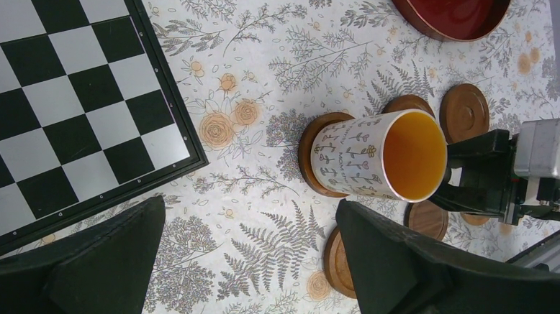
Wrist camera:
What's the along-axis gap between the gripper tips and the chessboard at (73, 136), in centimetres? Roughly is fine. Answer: 11 centimetres
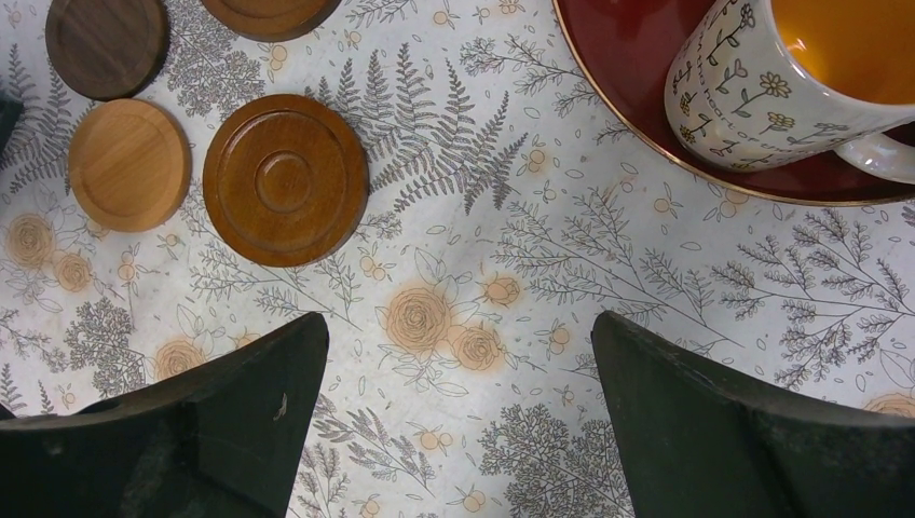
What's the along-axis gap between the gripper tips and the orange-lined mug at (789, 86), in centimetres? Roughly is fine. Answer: 7 centimetres
